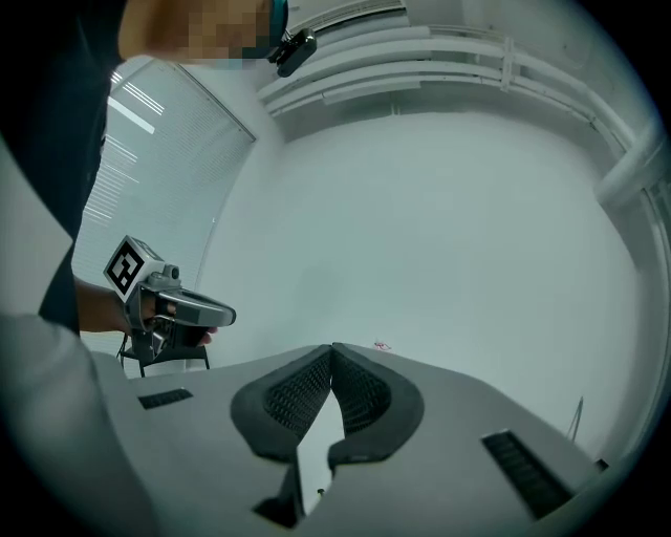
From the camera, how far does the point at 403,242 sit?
735mm

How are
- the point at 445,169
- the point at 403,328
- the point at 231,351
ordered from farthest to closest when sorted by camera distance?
the point at 231,351, the point at 445,169, the point at 403,328

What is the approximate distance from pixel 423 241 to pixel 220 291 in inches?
54.17

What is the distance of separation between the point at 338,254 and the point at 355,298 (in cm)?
25.5

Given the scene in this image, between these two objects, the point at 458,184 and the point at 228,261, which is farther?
the point at 228,261

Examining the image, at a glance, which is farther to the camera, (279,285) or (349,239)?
(279,285)

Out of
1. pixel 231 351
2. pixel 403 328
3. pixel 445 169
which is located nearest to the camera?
pixel 403 328

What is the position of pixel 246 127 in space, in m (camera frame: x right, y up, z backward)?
(-0.772, 1.204, -1.012)

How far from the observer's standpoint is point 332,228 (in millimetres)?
906

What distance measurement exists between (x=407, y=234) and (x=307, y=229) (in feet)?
1.919

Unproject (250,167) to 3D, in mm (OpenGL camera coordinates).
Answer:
(-738, 849, -1146)

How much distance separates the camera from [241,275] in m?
1.088

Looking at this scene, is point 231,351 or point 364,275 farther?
point 231,351

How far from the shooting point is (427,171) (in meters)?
0.770

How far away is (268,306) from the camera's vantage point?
938 mm

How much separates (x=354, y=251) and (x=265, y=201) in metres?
0.929

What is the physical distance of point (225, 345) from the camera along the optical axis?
1.010 m

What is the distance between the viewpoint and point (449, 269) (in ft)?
2.046

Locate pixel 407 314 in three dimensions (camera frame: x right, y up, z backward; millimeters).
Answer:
(319, -217, -650)

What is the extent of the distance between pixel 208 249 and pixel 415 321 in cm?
134.9

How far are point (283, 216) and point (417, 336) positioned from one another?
1.099 meters

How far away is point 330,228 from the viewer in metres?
0.911

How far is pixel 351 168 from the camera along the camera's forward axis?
0.977 meters
